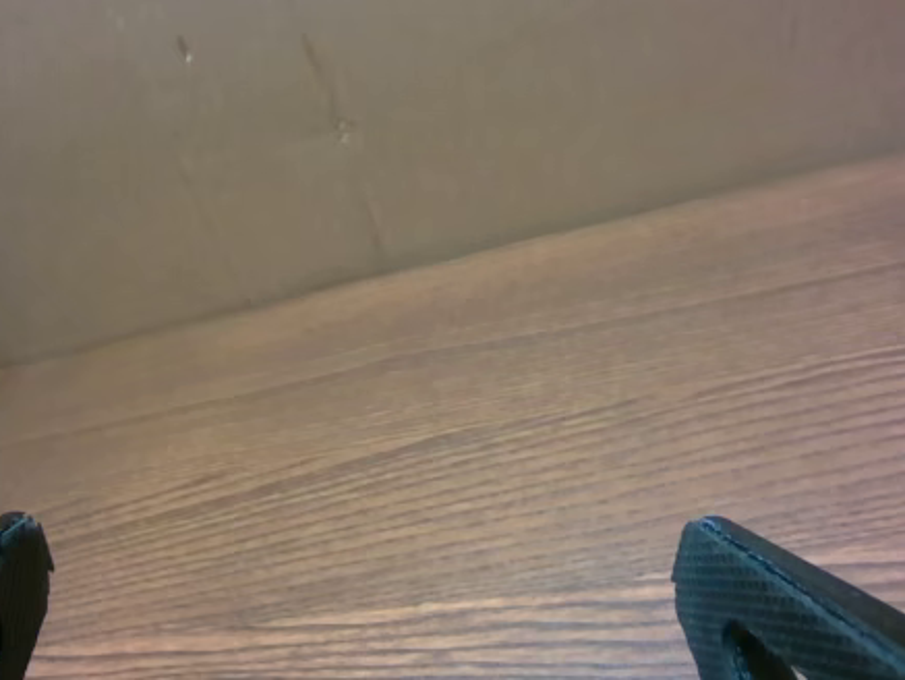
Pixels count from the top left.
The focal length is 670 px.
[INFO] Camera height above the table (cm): 25.5
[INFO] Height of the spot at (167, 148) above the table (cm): 17.4
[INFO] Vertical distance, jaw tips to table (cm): 18.5
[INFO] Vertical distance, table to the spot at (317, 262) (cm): 2.7
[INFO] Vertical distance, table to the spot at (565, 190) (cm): 3.5
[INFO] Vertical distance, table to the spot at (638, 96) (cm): 9.9
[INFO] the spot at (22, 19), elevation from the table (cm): 31.1
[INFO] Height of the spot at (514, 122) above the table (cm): 10.7
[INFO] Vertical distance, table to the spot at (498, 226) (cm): 1.6
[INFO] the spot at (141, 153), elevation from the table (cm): 17.7
